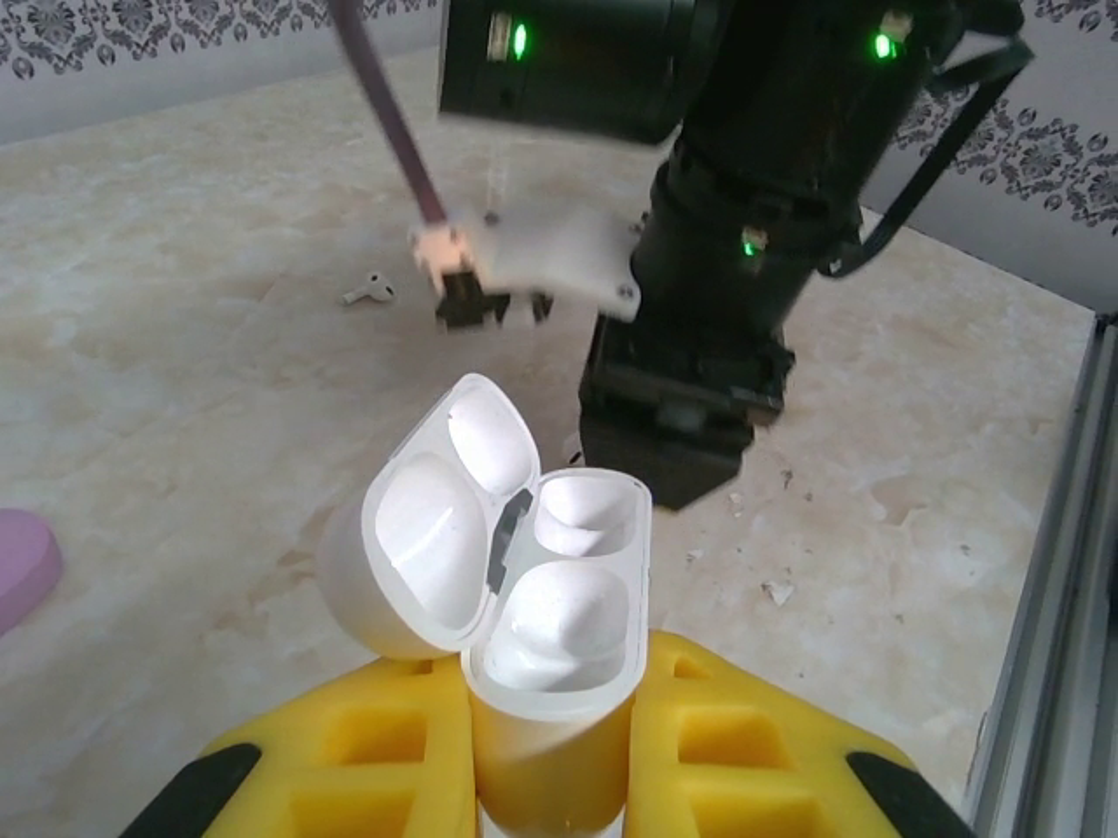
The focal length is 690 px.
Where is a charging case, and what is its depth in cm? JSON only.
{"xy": [486, 559], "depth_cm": 9.0}
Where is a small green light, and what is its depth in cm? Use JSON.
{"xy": [521, 30], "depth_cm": 14.8}
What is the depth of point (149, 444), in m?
0.333
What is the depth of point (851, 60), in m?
0.160
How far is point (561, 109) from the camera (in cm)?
16.2
